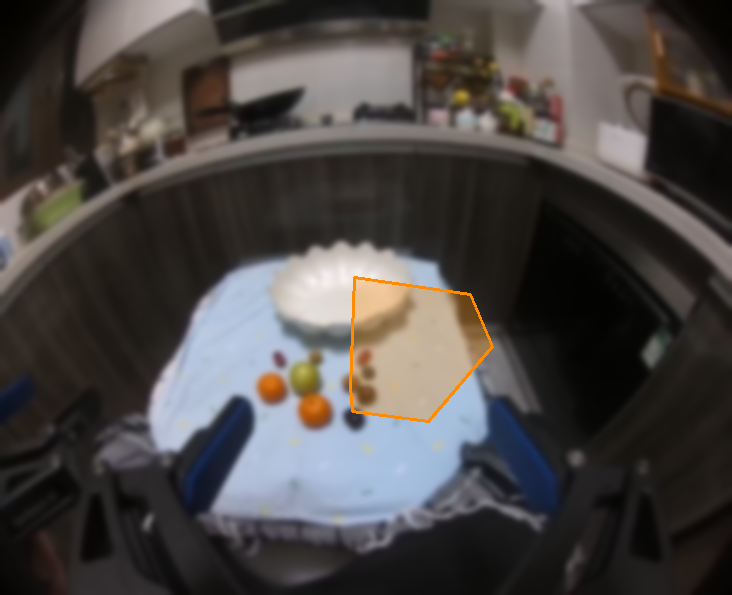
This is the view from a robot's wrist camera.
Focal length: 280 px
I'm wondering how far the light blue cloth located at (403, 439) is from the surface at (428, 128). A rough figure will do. 720 millimetres.
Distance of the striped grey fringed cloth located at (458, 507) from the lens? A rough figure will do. 218 millimetres.
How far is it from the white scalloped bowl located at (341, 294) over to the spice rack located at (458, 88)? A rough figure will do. 1021 millimetres.
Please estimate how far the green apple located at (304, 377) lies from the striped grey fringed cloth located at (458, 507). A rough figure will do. 277 millimetres.
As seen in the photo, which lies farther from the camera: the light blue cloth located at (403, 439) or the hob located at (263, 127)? The hob.
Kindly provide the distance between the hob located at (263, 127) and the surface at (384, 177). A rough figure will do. 502 millimetres.
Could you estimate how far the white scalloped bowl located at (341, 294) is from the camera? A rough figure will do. 616 millimetres.
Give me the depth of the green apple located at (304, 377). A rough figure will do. 402 millimetres.
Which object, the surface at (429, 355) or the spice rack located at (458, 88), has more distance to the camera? The spice rack located at (458, 88).
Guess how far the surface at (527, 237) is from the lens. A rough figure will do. 822 millimetres.
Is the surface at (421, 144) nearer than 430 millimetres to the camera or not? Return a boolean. False
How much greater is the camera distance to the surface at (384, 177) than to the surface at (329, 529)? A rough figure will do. 455 millimetres.
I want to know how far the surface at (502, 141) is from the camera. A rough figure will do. 625 millimetres.
